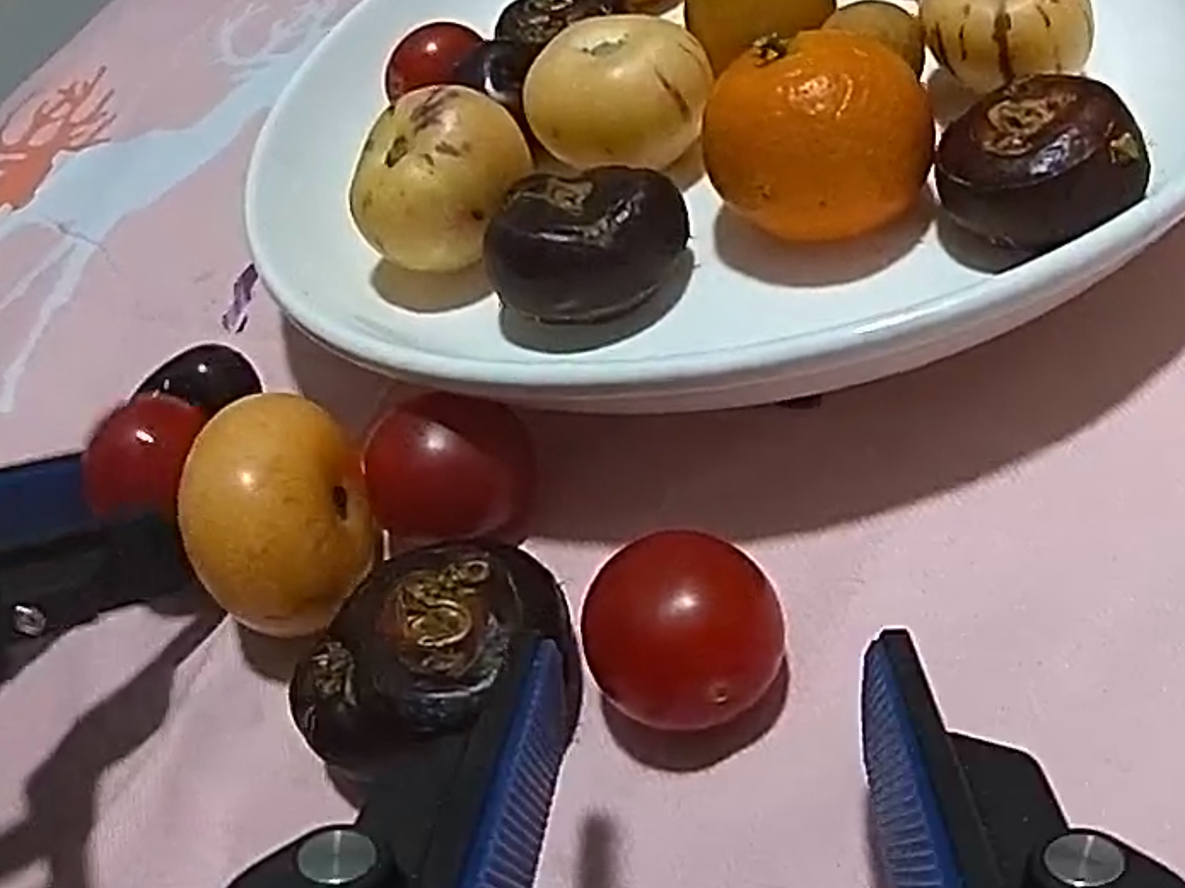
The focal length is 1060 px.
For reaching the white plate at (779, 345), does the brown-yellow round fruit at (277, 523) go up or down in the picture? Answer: up
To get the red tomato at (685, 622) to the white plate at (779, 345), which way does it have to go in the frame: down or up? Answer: up
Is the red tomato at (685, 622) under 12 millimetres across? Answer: no
